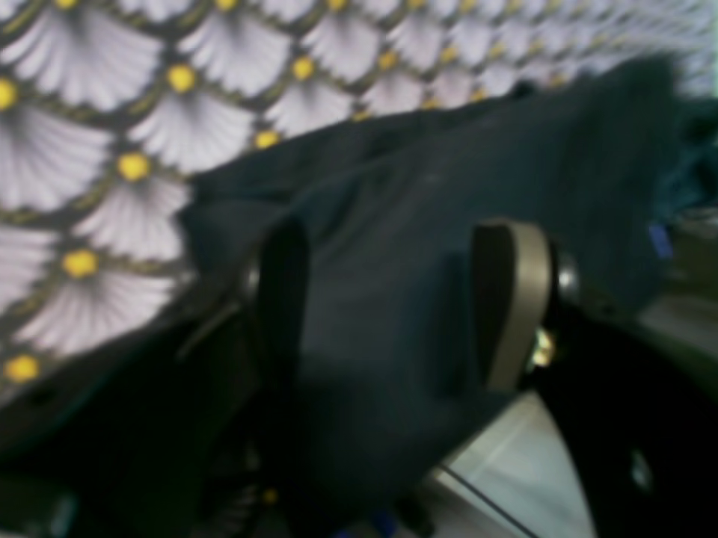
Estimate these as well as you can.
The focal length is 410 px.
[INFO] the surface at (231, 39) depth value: 11.8 centimetres
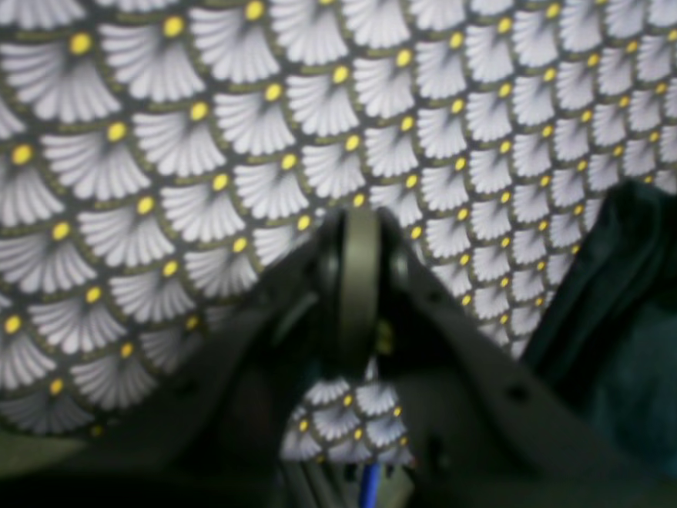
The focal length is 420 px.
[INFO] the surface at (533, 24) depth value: 18.8 centimetres
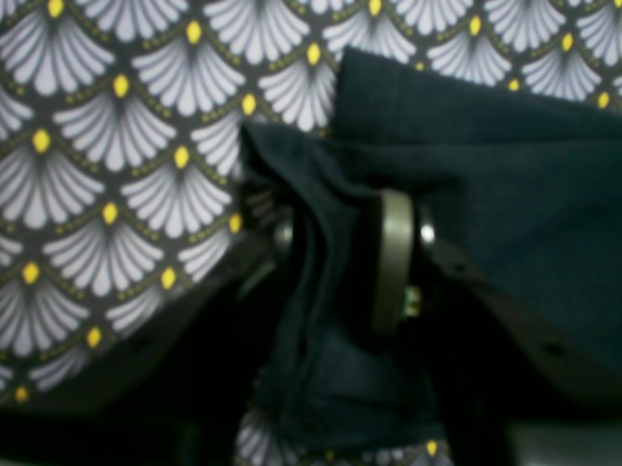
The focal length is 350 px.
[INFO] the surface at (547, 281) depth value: 11.7 centimetres
